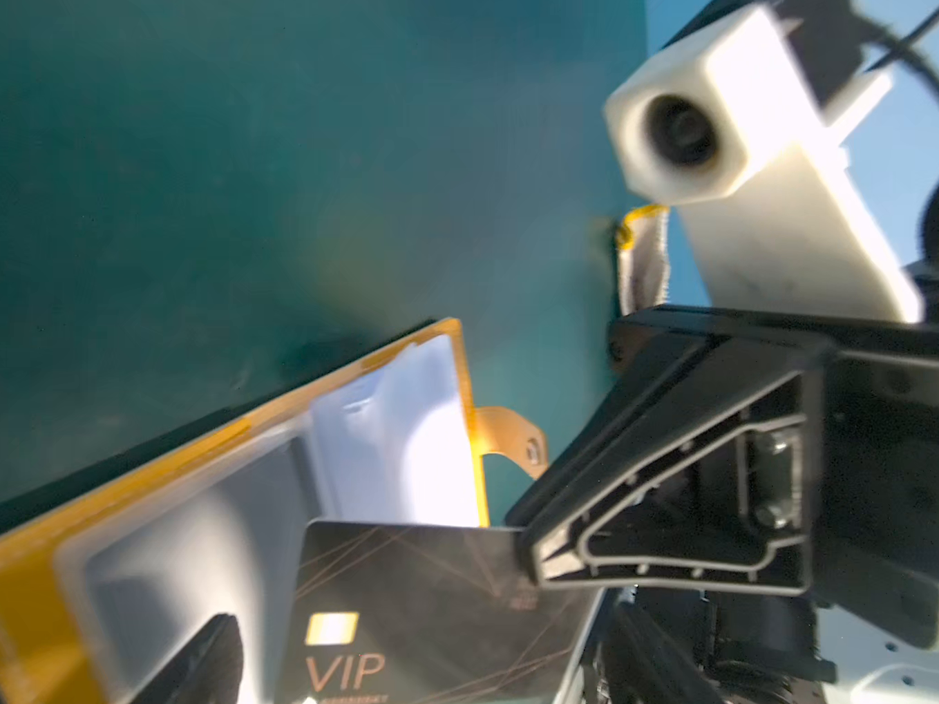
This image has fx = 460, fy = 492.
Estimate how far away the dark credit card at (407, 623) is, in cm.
12.3
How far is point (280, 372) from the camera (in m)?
0.127
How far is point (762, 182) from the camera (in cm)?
10.6
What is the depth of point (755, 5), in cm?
9.2
